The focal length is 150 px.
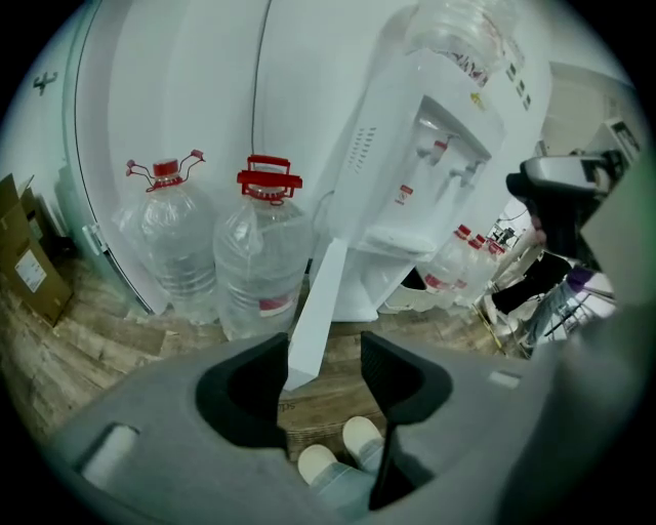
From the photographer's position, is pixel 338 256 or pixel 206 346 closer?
pixel 338 256

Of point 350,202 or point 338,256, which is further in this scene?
point 350,202

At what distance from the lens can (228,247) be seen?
272mm

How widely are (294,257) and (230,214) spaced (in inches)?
6.45

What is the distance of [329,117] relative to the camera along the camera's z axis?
1.152 feet

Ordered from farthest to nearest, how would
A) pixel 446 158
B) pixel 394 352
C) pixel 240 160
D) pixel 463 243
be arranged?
pixel 463 243, pixel 240 160, pixel 446 158, pixel 394 352

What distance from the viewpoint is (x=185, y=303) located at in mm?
363

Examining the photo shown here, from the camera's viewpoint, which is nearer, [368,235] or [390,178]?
[390,178]

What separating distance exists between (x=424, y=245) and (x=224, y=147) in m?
0.627

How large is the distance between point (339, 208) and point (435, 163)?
27.0cm

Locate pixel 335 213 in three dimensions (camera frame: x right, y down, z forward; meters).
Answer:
(0.026, -0.144, 0.464)

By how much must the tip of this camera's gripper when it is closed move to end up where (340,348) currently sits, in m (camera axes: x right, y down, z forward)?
(0.044, 0.286, 0.438)

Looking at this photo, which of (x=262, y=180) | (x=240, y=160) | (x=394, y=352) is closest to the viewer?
(x=394, y=352)

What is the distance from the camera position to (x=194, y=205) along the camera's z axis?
0.293 metres

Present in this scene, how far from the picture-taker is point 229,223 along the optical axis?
0.895 ft

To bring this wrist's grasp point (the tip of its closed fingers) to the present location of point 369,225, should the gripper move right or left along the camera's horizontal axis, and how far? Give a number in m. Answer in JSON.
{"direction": "right", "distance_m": 0.086}

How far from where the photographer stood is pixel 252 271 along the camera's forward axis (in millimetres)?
291

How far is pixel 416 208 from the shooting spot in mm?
334

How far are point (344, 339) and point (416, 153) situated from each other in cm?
63.7

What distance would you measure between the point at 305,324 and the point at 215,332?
47.4 centimetres

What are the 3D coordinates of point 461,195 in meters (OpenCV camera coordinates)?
(0.341, -0.165, 0.302)

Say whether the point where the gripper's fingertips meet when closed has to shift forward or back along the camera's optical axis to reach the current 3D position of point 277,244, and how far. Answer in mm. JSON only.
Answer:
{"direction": "forward", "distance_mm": 183}

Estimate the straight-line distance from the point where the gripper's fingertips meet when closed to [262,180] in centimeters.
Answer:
22.8

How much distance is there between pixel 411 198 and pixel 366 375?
361 millimetres

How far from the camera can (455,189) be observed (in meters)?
0.300

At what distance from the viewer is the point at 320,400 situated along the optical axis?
0.393m

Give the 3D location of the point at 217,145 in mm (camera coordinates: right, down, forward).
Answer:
(-316, -333, 329)
